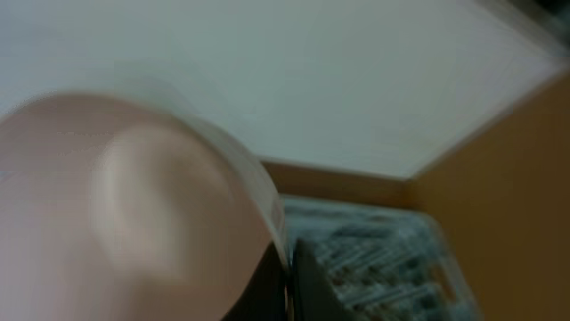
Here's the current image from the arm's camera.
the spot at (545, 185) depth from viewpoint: 46 centimeters
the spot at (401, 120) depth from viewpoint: 51 centimeters
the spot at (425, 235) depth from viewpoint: 47 centimeters
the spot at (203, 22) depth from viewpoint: 30 centimeters
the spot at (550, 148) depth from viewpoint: 46 centimeters
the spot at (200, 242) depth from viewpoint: 12 centimeters
